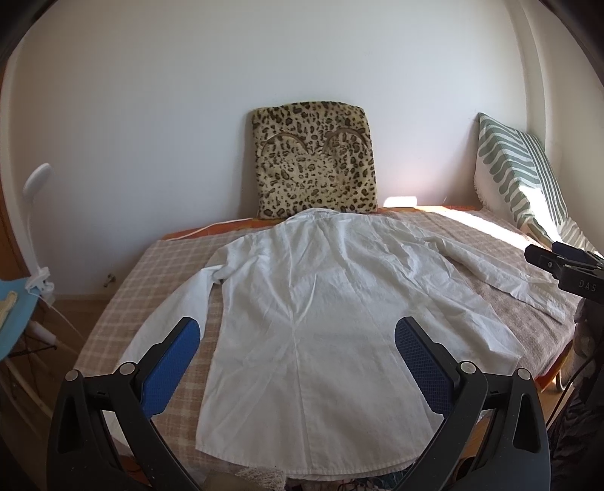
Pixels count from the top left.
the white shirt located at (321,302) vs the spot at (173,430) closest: The spot at (173,430).
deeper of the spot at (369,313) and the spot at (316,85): The spot at (316,85).
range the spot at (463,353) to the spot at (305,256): 0.33 m.
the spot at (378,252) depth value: 0.46 m.
